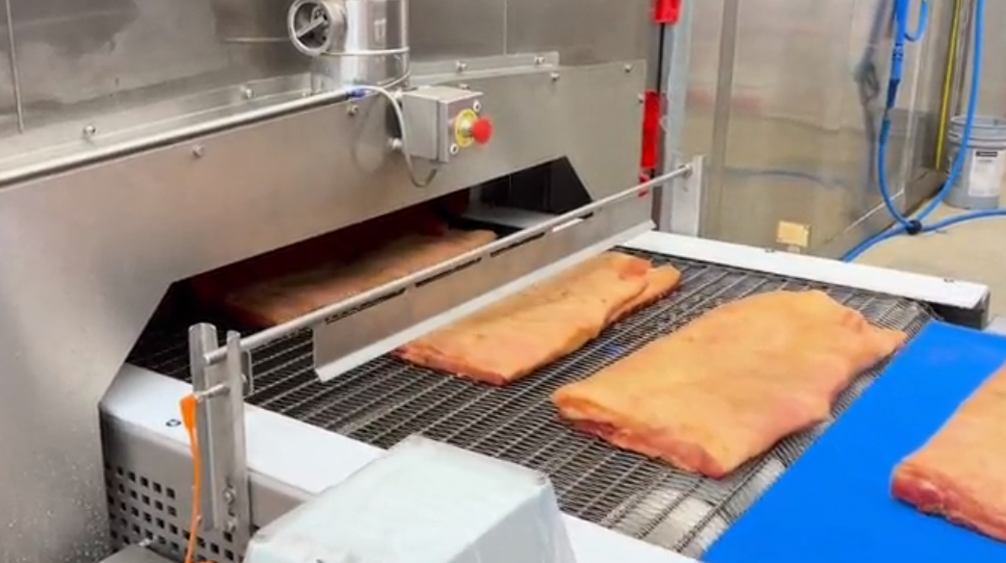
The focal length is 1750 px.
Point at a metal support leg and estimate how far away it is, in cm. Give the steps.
Location: (222, 434)
Opposite edges: (211, 325), (235, 543)
Size in the image = √((235 - 211)² + (543 - 325)²) = 219 px
True size ≈ 27.1 cm
Distance = focal length × true size / size in the image = 1750 × 27.1 / 219 = 216.6 cm
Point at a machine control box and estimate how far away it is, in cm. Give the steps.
Location: (443, 121)
Opposite edges: (405, 120), (490, 122)
Size in the image = √((490 - 405)² + (122 - 120)²) = 85 px
True size ≈ 13.4 cm
Distance = focal length × true size / size in the image = 1750 × 13.4 / 85 = 275.9 cm
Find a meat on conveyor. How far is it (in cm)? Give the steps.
Location: (728, 381)
Opposite edges: (577, 426), (904, 333)
Size in the image = √((904 - 577)² + (426 - 333)²) = 340 px
True size ≈ 50.7 cm
Distance = focal length × true size / size in the image = 1750 × 50.7 / 340 = 261.0 cm
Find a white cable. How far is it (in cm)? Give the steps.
Location: (404, 136)
Opposite edges: (378, 87), (428, 185)
Size in the image = √((428 - 378)² + (185 - 87)²) = 110 px
True size ≈ 17.2 cm
Distance = focal length × true size / size in the image = 1750 × 17.2 / 110 = 273.6 cm
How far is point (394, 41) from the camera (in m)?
2.722
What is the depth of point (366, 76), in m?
2.690
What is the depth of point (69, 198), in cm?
223.3
